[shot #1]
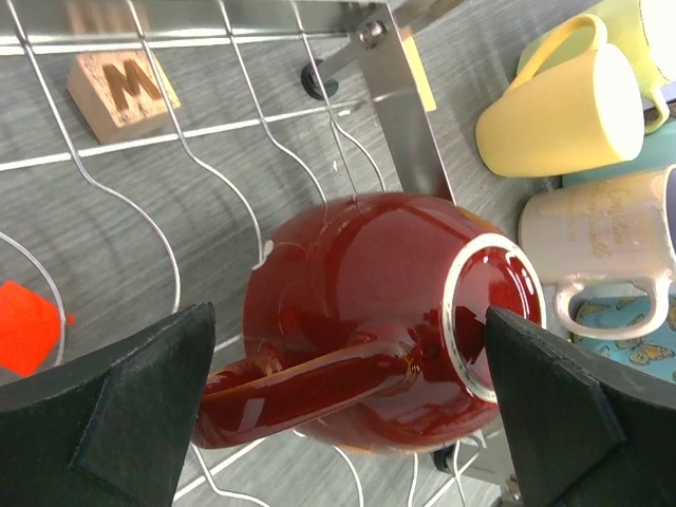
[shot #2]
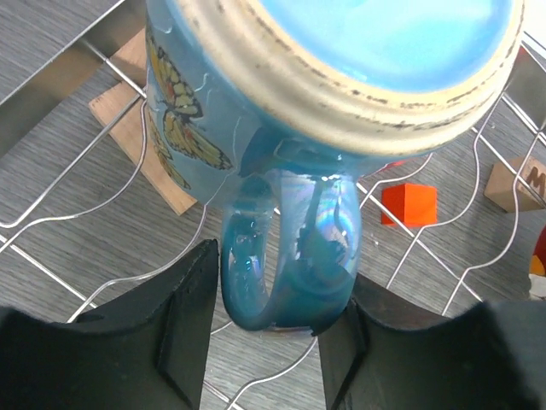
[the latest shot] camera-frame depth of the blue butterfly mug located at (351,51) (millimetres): 65
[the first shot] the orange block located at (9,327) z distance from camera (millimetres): 159
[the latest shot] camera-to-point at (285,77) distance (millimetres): 62
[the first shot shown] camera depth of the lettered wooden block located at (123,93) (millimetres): 184
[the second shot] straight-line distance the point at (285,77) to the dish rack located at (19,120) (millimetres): 128
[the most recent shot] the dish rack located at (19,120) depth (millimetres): 141
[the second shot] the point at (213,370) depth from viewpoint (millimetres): 207
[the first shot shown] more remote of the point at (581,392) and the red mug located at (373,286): red mug located at (373,286)
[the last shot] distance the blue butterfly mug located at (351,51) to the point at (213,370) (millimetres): 192
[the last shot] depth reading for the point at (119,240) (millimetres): 200
